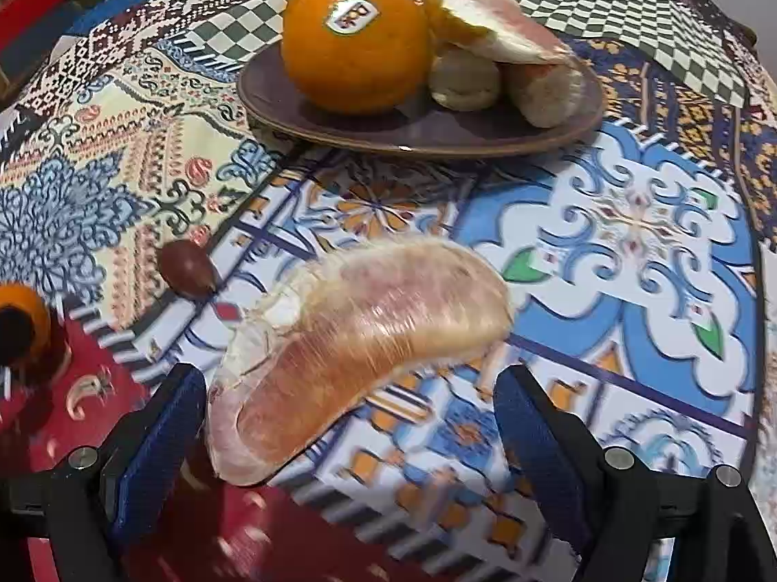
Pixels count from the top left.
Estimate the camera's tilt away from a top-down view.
32 degrees
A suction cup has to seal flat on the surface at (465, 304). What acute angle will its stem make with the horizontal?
72 degrees
